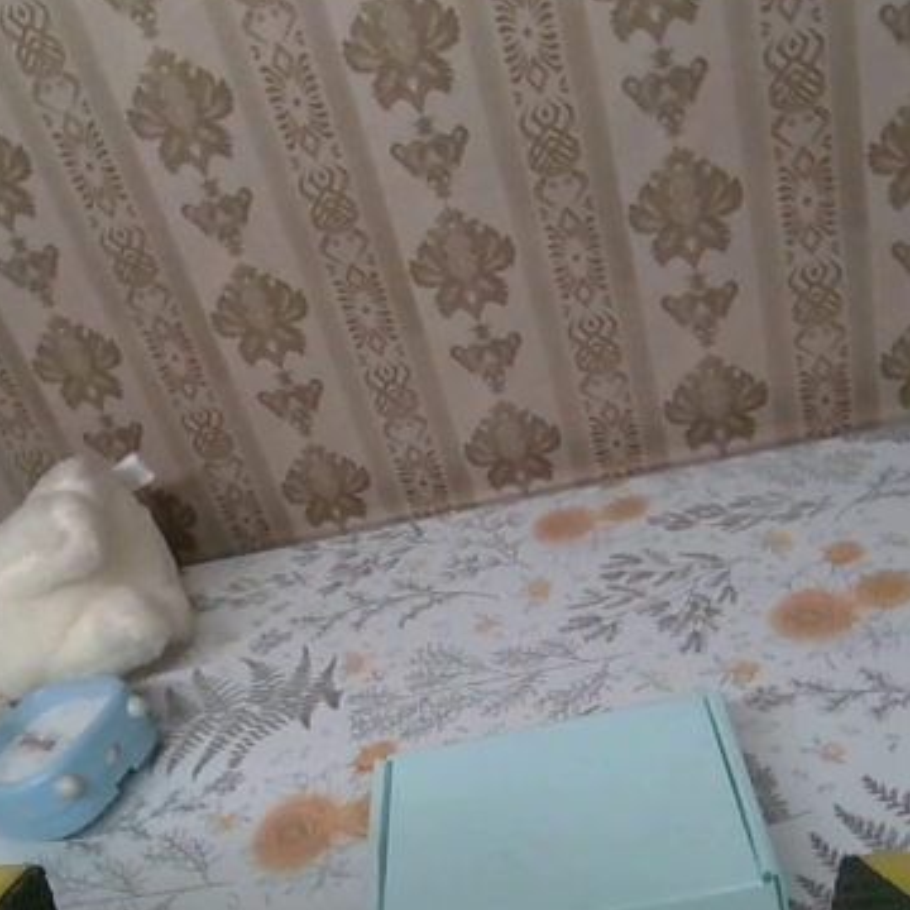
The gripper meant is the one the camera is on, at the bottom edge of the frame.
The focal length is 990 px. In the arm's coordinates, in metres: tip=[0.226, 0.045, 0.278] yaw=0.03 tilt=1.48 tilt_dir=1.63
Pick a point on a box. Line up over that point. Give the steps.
Box: pixel (575, 860)
Going straight down, the gripper lands: below the picture
Gap right in the picture ≈ -0.013 m
Gap up in the picture ≈ 0.192 m
Picture right, in the arm's axes = (cos(yaw), sin(yaw)) = (cos(0.03), sin(0.03)) = (1.000, 0.030)
Picture up, in the arm's axes = (-sin(yaw), cos(yaw)) = (-0.030, 1.000)
Move = gap right × picture right + gap up × picture up = -0.013 × (1.000, 0.030) + 0.192 × (-0.030, 1.000) = (-0.019, 0.192) m
Goal = tip + move = (0.226, 0.045) + (-0.019, 0.192) = (0.207, 0.237) m
Length of the move = √((-0.019)² + 0.192²) = 0.193 m
Already lined up (within 0.02 m)? 0.193 ≥ 0.02, so no
